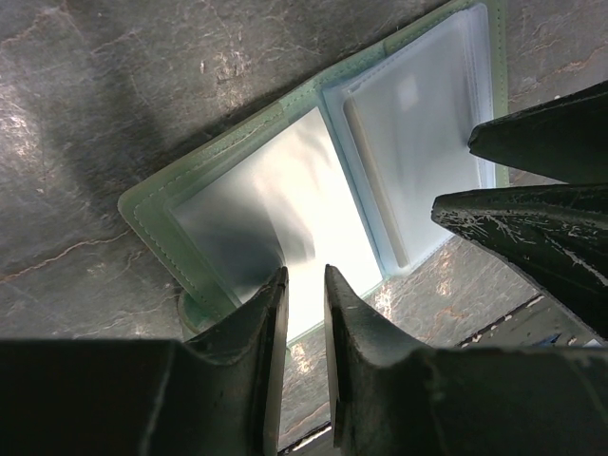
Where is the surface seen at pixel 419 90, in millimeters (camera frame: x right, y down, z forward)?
(41, -51, 137)

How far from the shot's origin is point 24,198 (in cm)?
10.3

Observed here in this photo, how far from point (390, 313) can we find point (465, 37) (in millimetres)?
135

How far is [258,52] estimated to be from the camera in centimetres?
11.5

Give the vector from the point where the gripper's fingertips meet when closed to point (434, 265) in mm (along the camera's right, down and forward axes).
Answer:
(70, 0, 54)

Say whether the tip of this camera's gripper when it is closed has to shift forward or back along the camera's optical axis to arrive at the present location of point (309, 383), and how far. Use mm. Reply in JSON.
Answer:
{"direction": "forward", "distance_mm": 47}

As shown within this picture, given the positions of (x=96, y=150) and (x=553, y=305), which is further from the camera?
(x=553, y=305)

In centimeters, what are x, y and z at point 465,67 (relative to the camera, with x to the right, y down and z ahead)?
(6.0, -6.2, 14.3)

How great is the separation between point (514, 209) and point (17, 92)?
13.9 centimetres

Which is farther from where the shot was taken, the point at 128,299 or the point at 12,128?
the point at 128,299

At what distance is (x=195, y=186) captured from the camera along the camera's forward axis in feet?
0.400

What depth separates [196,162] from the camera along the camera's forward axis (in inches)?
4.68

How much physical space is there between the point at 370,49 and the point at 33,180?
0.369 ft

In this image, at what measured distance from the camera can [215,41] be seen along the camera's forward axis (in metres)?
0.108

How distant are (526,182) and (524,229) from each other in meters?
0.117

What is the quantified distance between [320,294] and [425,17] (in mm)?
119

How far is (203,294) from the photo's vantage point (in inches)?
5.43

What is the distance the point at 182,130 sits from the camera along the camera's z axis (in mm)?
115

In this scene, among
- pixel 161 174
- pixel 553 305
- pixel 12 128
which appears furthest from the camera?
pixel 553 305

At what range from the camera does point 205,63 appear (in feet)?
0.359

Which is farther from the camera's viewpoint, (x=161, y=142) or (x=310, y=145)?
(x=310, y=145)

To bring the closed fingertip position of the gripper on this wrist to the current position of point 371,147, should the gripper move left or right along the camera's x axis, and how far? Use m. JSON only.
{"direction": "right", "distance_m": 0.025}

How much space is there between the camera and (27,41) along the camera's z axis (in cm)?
8.9

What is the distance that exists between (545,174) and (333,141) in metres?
0.086

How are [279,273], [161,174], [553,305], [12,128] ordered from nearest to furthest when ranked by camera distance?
[12,128] → [161,174] → [279,273] → [553,305]

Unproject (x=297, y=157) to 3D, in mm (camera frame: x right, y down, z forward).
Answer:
(-4, -26, 133)

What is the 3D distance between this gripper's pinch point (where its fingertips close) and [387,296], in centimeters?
6.5
